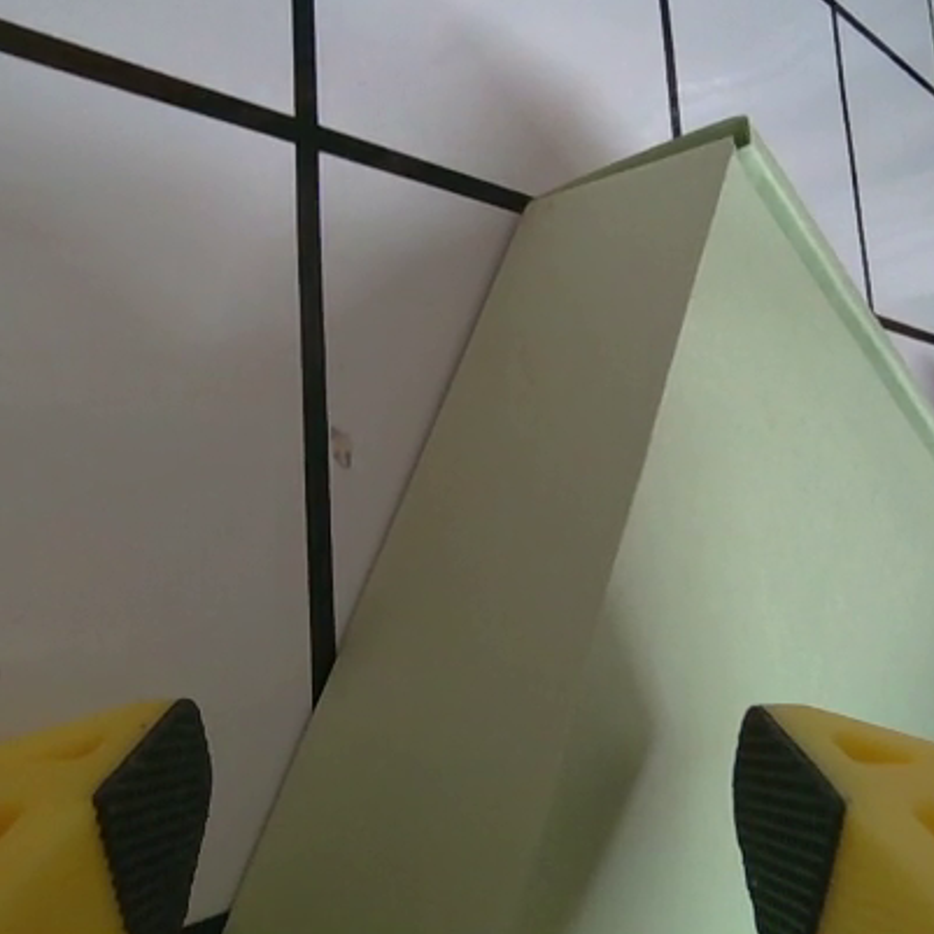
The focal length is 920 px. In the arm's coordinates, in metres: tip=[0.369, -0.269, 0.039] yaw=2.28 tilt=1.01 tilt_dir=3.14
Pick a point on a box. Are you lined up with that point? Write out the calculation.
Box: at (648, 546)
Spot straight below the gripper: (459, 744)
Error right in the picture: about 0.019 m
Error up in the picture: about 0.021 m
Picture right, in the arm's axes = (cos(yaw), sin(yaw)) = (cos(2.28), sin(2.28)) = (-0.651, 0.759)
Picture up, in the arm's axes = (-sin(yaw), cos(yaw)) = (-0.759, -0.651)
Move = error right * picture right + error up * picture up = 0.019 * (-0.651, 0.759) + 0.021 * (-0.759, -0.651) = (-0.028, 0.001) m
New position = tip + move = (0.369, -0.269) + (-0.028, 0.001) = (0.341, -0.268) m
Distance to move = sqrt((-0.028)^2 + 0.001^2) = 0.028 m
Lined up (within 0.02 m)? 0.028 >= 0.02, so no
